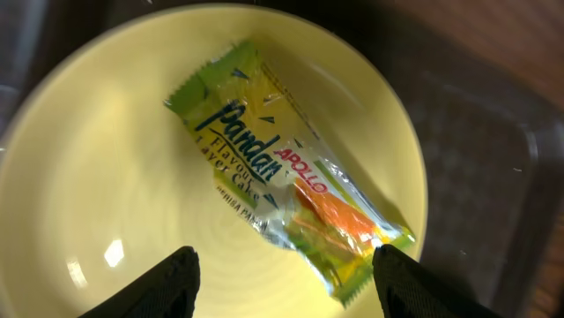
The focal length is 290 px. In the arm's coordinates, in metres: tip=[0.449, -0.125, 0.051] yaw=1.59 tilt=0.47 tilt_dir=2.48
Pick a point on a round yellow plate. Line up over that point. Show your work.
Round yellow plate: pixel (105, 177)
Where the gripper would land: (257, 225)
Gap right in the picture ~ -0.065 m
Gap up in the picture ~ 0.022 m
Picture right, in the arm's axes = (cos(yaw), sin(yaw)) = (cos(1.59), sin(1.59)) = (-0.019, 1.000)
Picture up, in the arm's axes = (-sin(yaw), cos(yaw)) = (-1.000, -0.019)
Move = gap right * picture right + gap up * picture up = -0.065 * (-0.019, 1.000) + 0.022 * (-1.000, -0.019) = (-0.021, -0.065) m
New position = tip + move = (0.449, -0.125) + (-0.021, -0.065) = (0.428, -0.190) m
Distance to move = sqrt((-0.021)**2 + (-0.065)**2) = 0.068 m
Lined up already (within 0.02 m)? 0.068 >= 0.02, so no
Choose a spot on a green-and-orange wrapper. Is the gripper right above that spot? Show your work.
Green-and-orange wrapper: pixel (282, 191)
Where the gripper would land: (257, 225)
Gap right in the picture ~ 0.012 m
Gap up in the picture ~ 0.015 m
Picture right, in the arm's axes = (cos(yaw), sin(yaw)) = (cos(1.59), sin(1.59)) = (-0.019, 1.000)
Picture up, in the arm's axes = (-sin(yaw), cos(yaw)) = (-1.000, -0.019)
Move = gap right * picture right + gap up * picture up = 0.012 * (-0.019, 1.000) + 0.015 * (-1.000, -0.019) = (-0.015, 0.012) m
New position = tip + move = (0.449, -0.125) + (-0.015, 0.012) = (0.434, -0.113) m
Distance to move = sqrt((-0.015)**2 + 0.012**2) = 0.019 m
Lined up (within 0.02 m)? 0.019 < 0.02, so yes
